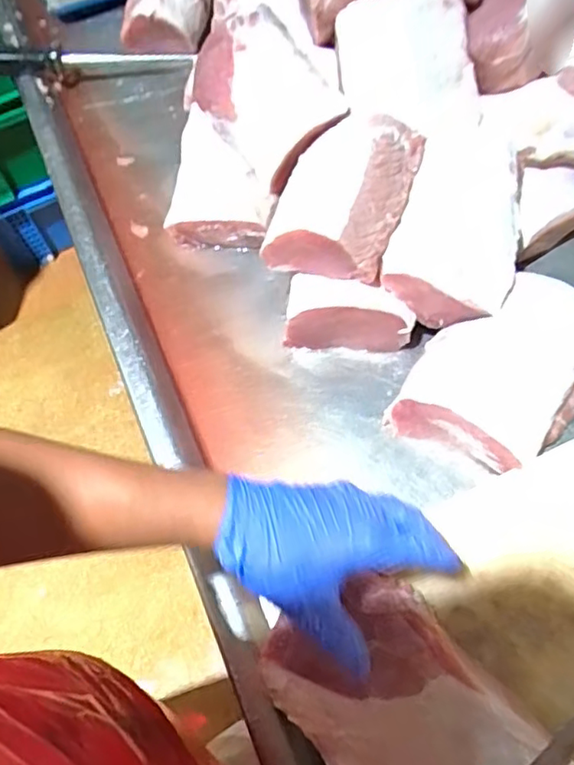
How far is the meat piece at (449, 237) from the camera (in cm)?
58.1
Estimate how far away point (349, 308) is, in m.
0.562
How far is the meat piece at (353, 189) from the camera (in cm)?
57.3
